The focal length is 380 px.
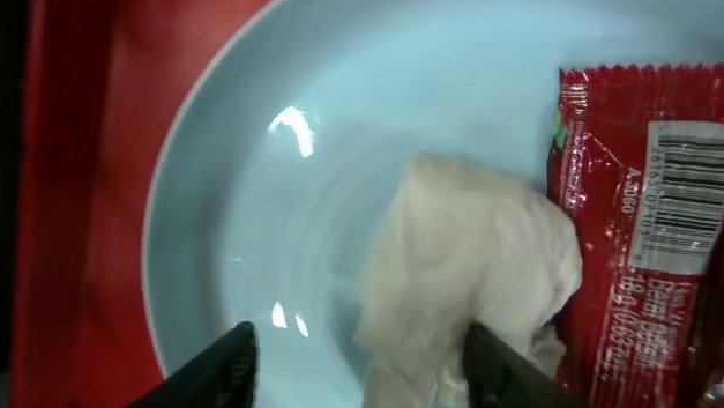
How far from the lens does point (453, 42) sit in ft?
0.318

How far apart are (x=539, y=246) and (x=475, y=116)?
39mm

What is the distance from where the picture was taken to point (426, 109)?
10.5 centimetres

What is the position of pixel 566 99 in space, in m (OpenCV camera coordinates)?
(0.049, -0.025, 0.089)

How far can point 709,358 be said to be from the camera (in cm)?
7.9

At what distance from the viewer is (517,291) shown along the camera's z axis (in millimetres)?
87

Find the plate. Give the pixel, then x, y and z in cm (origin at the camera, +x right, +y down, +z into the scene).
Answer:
[260,227], at (-3.3, 0.8, 12.3)

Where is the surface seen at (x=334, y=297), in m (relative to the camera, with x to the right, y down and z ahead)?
(-0.009, 0.030, 0.122)

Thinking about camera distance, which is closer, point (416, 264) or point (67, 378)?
point (416, 264)

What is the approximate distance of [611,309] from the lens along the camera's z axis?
0.267ft

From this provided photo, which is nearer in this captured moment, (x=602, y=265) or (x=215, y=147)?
(x=602, y=265)

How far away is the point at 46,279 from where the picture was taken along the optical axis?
13.8cm

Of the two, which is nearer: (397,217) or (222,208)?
(397,217)

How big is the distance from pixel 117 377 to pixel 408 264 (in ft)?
0.452

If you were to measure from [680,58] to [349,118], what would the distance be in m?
0.079

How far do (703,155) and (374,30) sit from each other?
0.078m

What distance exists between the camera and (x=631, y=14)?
3.19 inches

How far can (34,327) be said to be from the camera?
141mm
